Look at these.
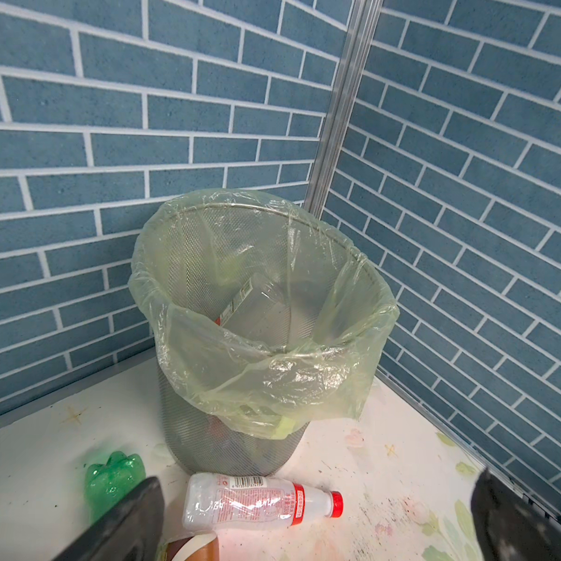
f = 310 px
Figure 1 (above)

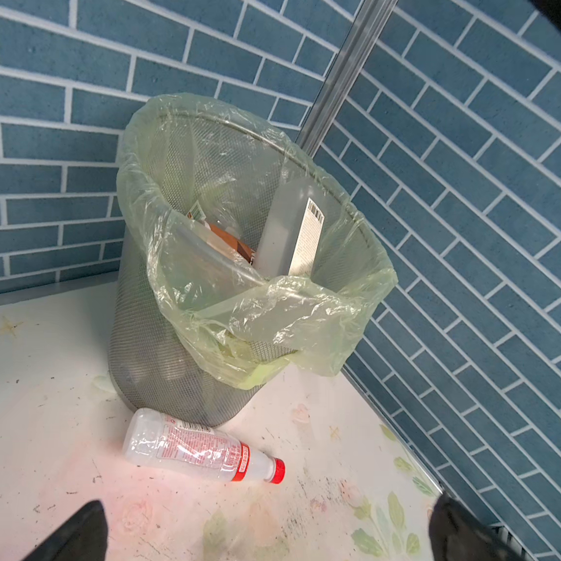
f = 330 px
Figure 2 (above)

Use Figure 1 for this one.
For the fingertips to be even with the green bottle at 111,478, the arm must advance seven inches.
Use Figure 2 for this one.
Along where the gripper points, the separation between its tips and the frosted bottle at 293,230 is twelve inches.
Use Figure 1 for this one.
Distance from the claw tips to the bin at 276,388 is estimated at six inches.
